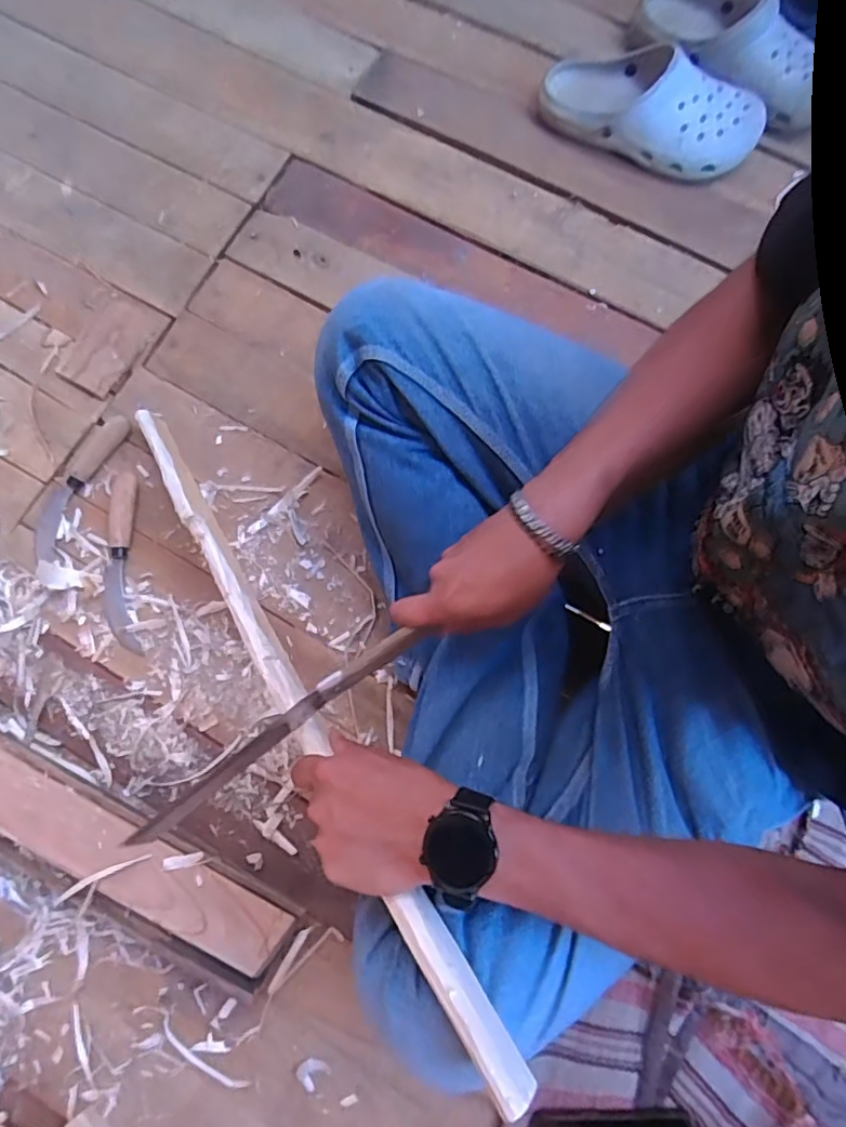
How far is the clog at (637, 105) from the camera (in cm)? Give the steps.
Edges: (553, 65), (754, 147)
Real size parallel to the image plane ≈ 27.8 cm
Size in pixels = √((754 - 553)² + (147 - 65)²) = 217 px
Focal length ≈ 620 px
Depth = focal length · real size / size in pixels = 620 · 27.8 / 217 = 79.4 cm
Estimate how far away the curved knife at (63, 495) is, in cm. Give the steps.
Edges: (111, 417), (46, 589)
Real size parallel to the image plane ≈ 21.1 cm
Size in pixels = √((111 - 46)² + (589 - 417)²) = 184 px
Depth = focal length · real size / size in pixels = 620 · 21.1 / 184 = 71.1 cm
